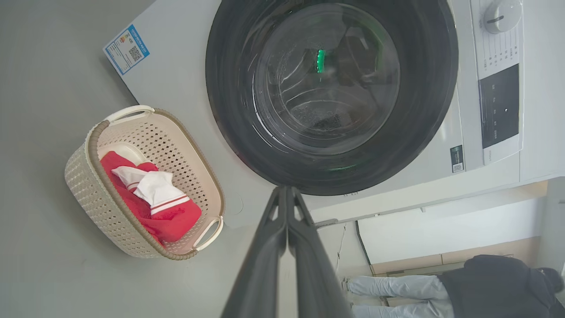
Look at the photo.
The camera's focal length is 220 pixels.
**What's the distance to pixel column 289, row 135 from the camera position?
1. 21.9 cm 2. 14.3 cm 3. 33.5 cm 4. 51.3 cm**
4

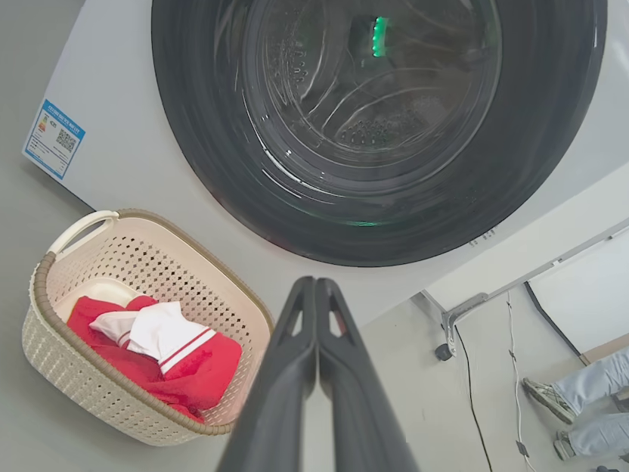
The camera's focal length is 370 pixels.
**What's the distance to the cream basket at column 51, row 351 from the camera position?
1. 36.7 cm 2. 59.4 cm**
1

